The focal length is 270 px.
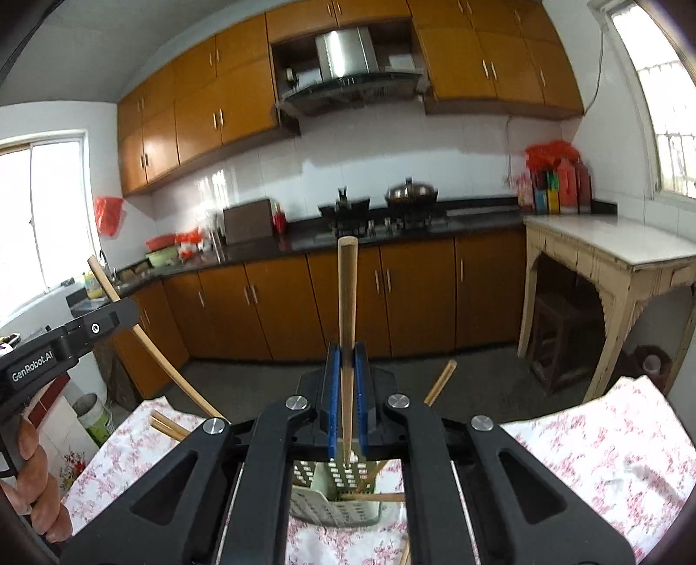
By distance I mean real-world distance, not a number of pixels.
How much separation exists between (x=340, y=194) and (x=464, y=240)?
0.713 metres

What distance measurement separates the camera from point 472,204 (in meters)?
1.653

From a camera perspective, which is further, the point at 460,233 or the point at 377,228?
the point at 377,228

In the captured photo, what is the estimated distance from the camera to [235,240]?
1937mm

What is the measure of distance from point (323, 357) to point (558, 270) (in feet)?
4.865

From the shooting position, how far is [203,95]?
1299 mm

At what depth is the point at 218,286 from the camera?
152.3 cm

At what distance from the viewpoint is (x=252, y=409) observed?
51.51 inches

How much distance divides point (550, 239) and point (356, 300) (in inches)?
39.46

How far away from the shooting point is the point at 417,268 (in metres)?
1.314

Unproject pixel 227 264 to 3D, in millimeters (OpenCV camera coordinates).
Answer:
(-705, -102, 1462)

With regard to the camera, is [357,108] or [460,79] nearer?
[460,79]

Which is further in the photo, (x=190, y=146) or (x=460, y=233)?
(x=190, y=146)

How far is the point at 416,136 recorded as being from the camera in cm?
157.9

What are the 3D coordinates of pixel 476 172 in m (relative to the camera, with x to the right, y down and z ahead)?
(0.890, -0.758, 1.587)

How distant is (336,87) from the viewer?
1.162 metres

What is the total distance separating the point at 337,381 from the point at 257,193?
6.674 ft
